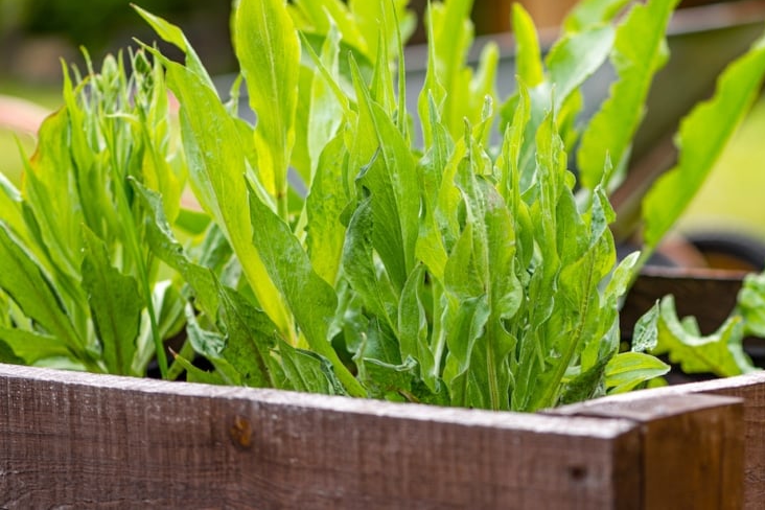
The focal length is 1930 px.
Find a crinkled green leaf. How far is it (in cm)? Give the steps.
Pixel: (223, 178)
Edge pixels: (177, 63), (285, 334)
Apparent span = √((285 − 177)² + (334 − 63)²) = 292 px
Physical span ≈ 22.1 cm
Depth = focal length × physical span ÷ apparent span = 1930 × 22.1 ÷ 292 = 146.1 cm
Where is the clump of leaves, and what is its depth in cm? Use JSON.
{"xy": [423, 187], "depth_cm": 140.2}
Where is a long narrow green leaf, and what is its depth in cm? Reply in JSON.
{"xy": [269, 70], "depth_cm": 148.7}
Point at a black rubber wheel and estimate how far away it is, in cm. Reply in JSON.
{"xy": [731, 249], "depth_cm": 397.3}
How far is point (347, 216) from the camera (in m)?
1.433
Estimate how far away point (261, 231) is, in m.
1.416
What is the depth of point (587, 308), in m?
1.375
